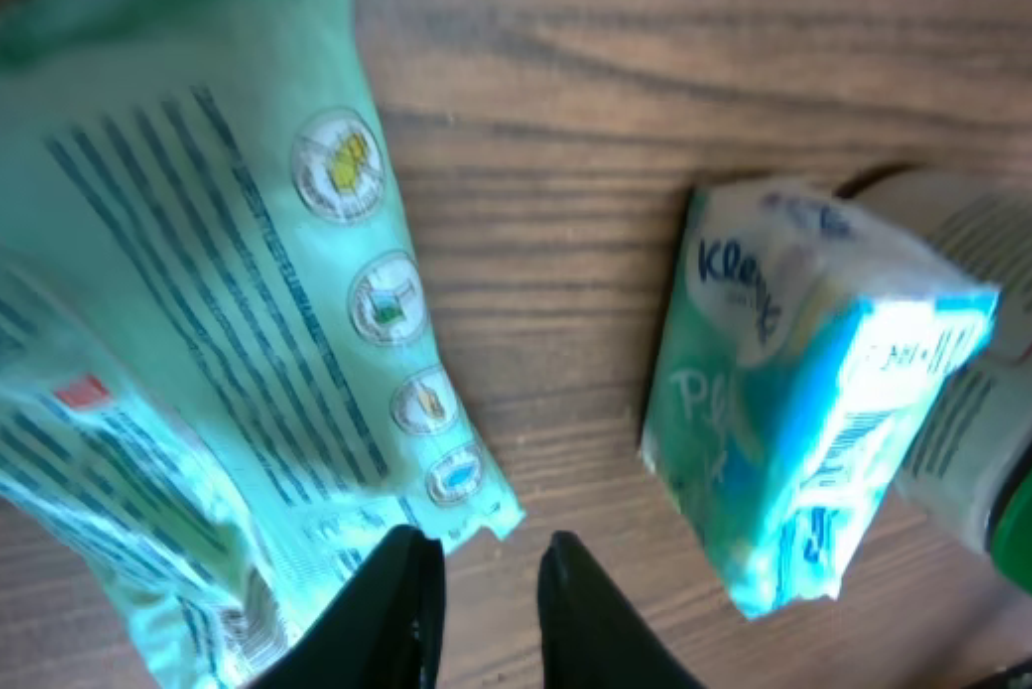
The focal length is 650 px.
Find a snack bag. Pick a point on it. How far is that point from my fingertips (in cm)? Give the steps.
Where the fingertips would meet: at (477, 561), depth ≈ 9.5 cm
Snack bag: at (828, 320), depth ≈ 9.6 cm
Forward = object depth - fingertip depth = 9.6 - 9.5 = 0.1 cm
Right of the fingertips ≈ 5.2 cm
Down from the fingertips ≈ -3.6 cm
Distance = sqrt(forward^2 + right^2 + down^2) = sqrt(0.1^2 + 5.2^2 + (-3.6)^2) = 6.3 cm
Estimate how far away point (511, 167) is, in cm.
11.3
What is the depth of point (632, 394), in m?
0.154
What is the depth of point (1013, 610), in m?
0.362
